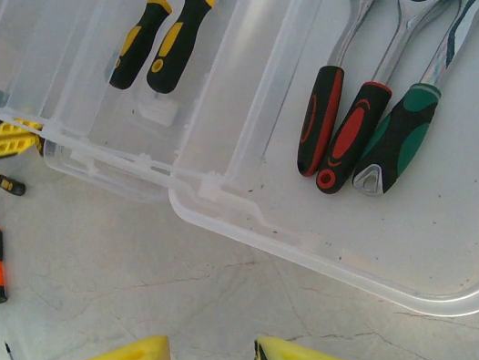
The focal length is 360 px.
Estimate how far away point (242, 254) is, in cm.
24.5
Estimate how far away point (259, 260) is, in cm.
23.7
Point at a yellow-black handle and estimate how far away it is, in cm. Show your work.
Location: (177, 49)
Opposite edges: (166, 36), (193, 49)
Apparent span = sqrt((193 - 166)^2 + (49 - 36)^2) = 30 px
Real span: about 1.7 cm
Distance from the camera = focal length * real span / apparent span = 360 * 1.7 / 30 = 20.4 cm
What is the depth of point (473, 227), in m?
0.176
